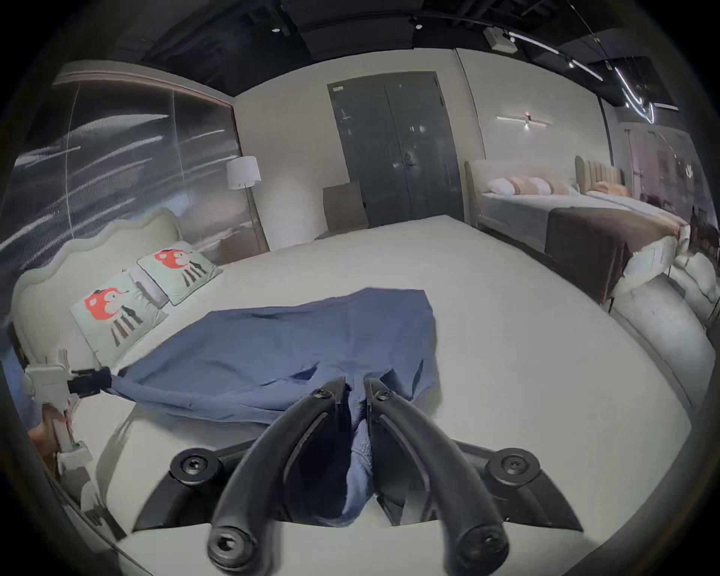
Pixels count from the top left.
What distance separates point (x=468, y=144) from the camera? In cm, please. A rough figure will do. 216
What's the distance from my viewpoint to point (x=348, y=210)? In cm, please. A rough figure will do. 184
Less than 80 centimetres between the lens and point (x=231, y=123)? Answer yes or no. No.
At what distance from the camera does point (x=237, y=167) appear? In cm, please. A rough figure will do. 172
Verify: point (x=358, y=170) has smaller depth from the camera than point (x=479, y=318). Answer yes or no. No.
Distance of point (x=263, y=249) from the lens? In cm, please. A rough figure will do. 270
If I drew a straight line from point (x=468, y=144) to point (x=263, y=249), how long would it be? In cm, please. A rough figure will do. 314
